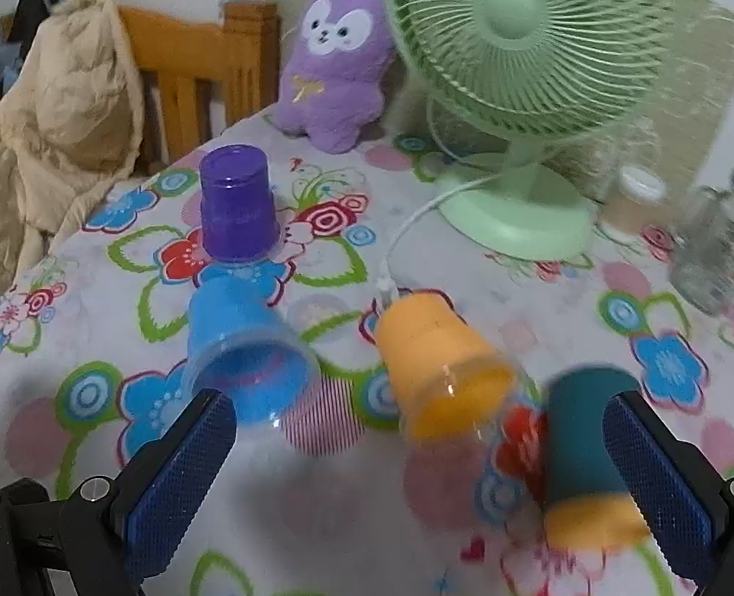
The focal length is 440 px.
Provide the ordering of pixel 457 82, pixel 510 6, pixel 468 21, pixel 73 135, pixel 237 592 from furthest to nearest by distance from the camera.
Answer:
pixel 73 135 > pixel 457 82 > pixel 468 21 > pixel 510 6 > pixel 237 592

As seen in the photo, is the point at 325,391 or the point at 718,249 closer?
the point at 325,391

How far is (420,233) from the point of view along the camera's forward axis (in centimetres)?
40.0

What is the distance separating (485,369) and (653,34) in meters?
0.234

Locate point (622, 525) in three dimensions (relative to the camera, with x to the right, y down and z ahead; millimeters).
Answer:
(147, 140, 206)

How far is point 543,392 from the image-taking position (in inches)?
11.36

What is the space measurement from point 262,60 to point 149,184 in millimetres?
233

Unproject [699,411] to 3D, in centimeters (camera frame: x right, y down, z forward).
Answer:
(26.3, 9.8, 27.5)

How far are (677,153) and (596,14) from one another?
292 mm

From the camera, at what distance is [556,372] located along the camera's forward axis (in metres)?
0.301

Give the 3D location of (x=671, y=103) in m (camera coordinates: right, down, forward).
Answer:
(0.330, -0.211, 0.366)

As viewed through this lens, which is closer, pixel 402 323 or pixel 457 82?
pixel 402 323

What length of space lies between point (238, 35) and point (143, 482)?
1.897 feet

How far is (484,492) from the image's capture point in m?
0.237

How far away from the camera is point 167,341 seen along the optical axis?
0.293 metres

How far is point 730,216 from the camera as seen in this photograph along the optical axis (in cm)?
30.2

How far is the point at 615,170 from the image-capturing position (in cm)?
45.0

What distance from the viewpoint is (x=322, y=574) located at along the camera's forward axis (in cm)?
19.9

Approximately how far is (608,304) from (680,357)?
8.5 cm

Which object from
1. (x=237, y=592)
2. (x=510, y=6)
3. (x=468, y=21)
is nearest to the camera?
(x=237, y=592)

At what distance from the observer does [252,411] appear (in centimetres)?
26.1

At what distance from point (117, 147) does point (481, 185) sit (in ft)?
2.029

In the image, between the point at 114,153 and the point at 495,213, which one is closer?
the point at 495,213
